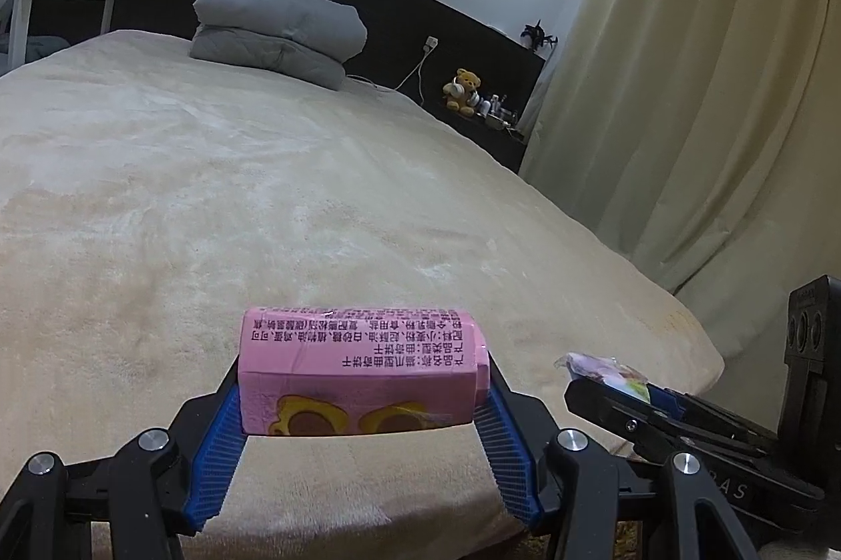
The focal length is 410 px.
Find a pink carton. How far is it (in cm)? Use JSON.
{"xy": [317, 372], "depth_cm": 9.4}
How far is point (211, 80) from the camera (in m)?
0.97
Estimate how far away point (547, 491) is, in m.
0.06
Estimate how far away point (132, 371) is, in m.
0.21
